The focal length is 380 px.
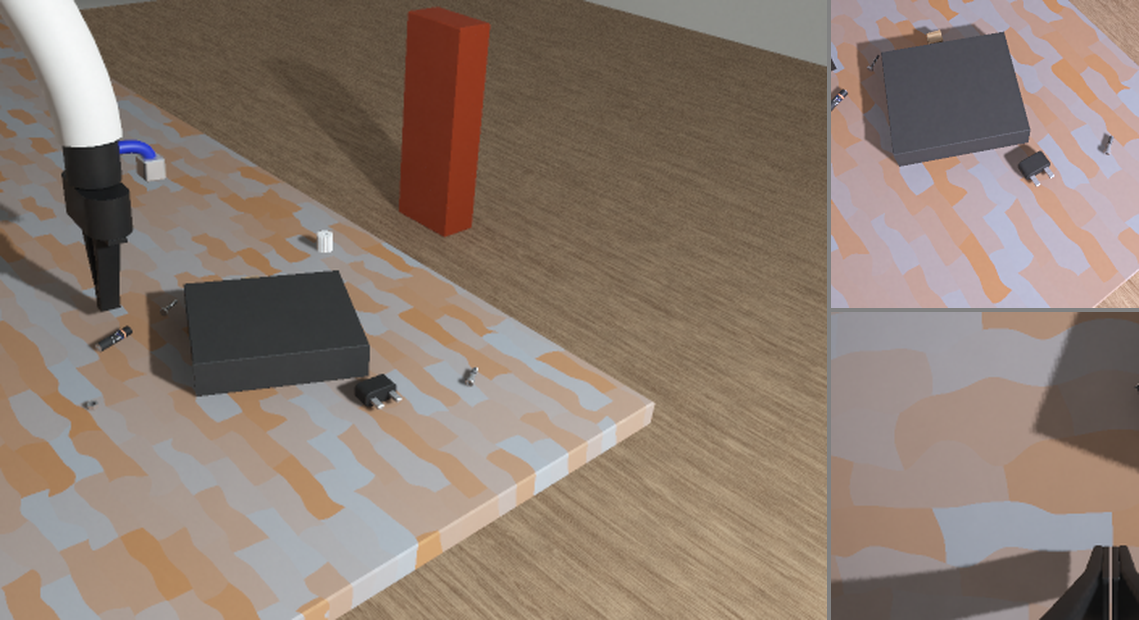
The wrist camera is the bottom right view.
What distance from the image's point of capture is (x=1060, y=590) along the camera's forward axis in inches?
6.46

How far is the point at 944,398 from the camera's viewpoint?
166mm

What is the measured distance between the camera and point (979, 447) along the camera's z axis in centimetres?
16.4

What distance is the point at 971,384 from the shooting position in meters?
0.161

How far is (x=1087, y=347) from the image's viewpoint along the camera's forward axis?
0.470ft

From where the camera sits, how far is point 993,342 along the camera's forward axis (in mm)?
155

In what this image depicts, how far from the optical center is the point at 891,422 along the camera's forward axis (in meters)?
0.176

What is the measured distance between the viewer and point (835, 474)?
0.628 feet

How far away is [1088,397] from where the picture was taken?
0.480ft
